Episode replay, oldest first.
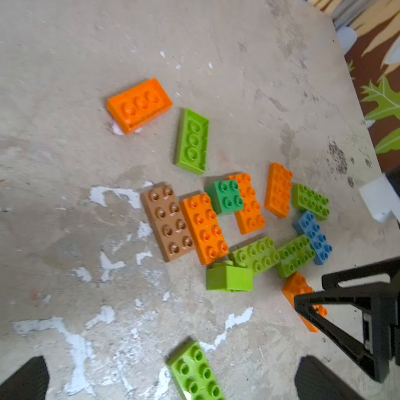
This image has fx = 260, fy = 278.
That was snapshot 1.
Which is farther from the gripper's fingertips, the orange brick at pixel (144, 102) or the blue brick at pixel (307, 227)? blue brick
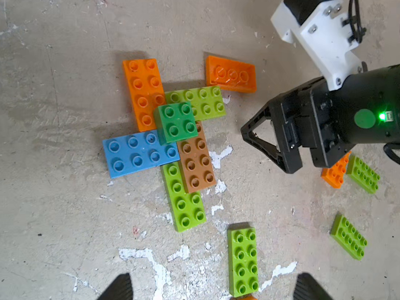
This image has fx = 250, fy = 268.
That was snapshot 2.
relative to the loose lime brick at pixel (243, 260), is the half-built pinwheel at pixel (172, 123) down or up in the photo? up
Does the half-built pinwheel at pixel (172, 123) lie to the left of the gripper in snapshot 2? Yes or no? Yes.
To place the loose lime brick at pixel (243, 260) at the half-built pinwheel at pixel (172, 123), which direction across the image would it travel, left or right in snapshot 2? left
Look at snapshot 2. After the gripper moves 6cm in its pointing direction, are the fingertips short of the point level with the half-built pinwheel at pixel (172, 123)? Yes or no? Yes.
